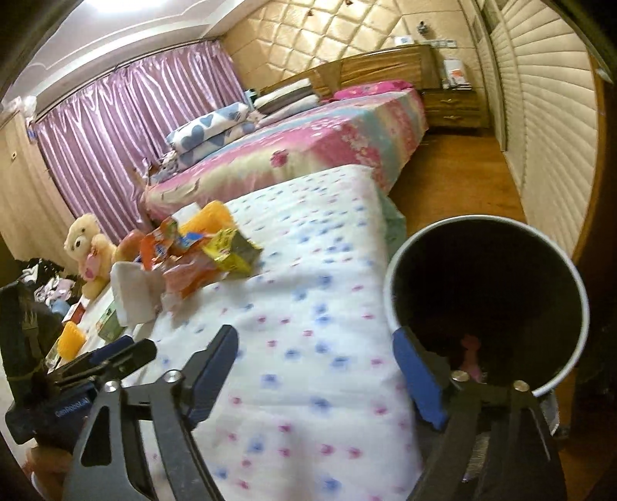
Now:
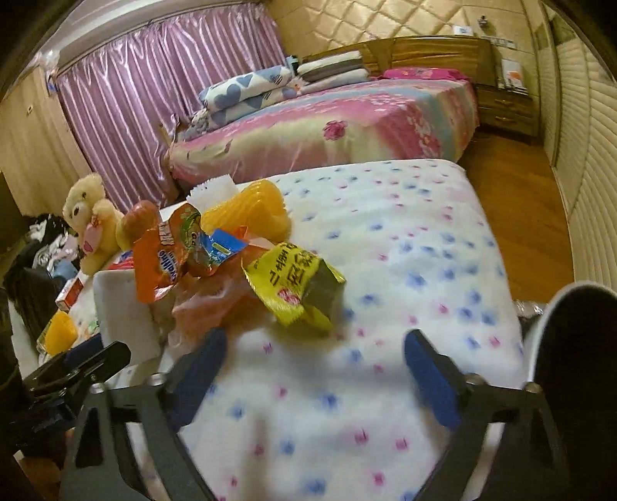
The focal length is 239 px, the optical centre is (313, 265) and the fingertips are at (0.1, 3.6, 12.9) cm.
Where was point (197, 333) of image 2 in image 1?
[178, 286]
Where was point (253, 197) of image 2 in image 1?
[208, 211]
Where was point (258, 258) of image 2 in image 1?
[210, 240]
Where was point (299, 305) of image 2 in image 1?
[227, 254]
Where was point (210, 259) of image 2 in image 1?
[185, 247]
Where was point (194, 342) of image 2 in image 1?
[176, 291]
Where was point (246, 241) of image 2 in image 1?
[204, 235]
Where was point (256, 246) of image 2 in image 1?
[210, 237]
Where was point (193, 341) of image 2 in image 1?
[175, 291]
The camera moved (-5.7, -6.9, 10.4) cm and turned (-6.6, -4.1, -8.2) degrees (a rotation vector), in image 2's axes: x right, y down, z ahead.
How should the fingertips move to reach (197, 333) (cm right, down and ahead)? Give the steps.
Match in image 1: (178, 286)
Lens distortion: too large to triangulate
Estimated depth ≈ 14.0 cm
Right of the camera ≈ -7.6 cm
Down from the camera ≈ 4.5 cm
From the fingertips = (right, down, depth) - fingertips = (-7.6, 4.5, 14.0) - (0.1, 3.6, 12.9) = (-7.7, 0.9, 1.1) cm
Between the fingers? no
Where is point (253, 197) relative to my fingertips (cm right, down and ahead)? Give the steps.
Match in image 1: (208, 211)
Lens distortion: too large to triangulate
Estimated depth ≈ 19.5 cm
Right of the camera ≈ -5.2 cm
Down from the camera ≈ -5.9 cm
From the fingertips = (right, down, depth) - fingertips = (-5.2, -5.9, 19.5) - (0.1, 3.6, 12.9) = (-5.3, -9.5, 6.6) cm
Between the fingers? no
